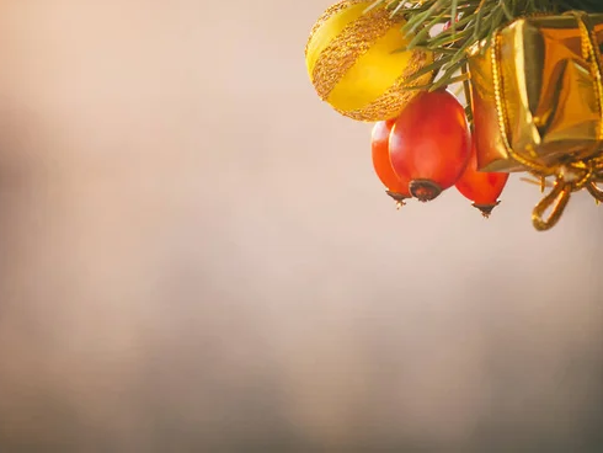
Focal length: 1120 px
Input: Give me the depth of the yellow ornament near (x=362, y=60).
[a] 32.9 cm
[b] 47.1 cm
[c] 23.0 cm
Output: [c] 23.0 cm
Input: What depth does the camera see the point at (x=508, y=42) at?
[a] 20.4 cm
[b] 12.5 cm
Output: [a] 20.4 cm
Input: Give me the depth of the point at (x=377, y=40).
[a] 41.0 cm
[b] 130.0 cm
[c] 73.0 cm
[d] 23.0 cm
Output: [d] 23.0 cm
Input: distance the yellow ornament near (x=362, y=60) and the point at (x=577, y=104)
[a] 4.8 cm
[b] 8.9 cm
Output: [a] 4.8 cm
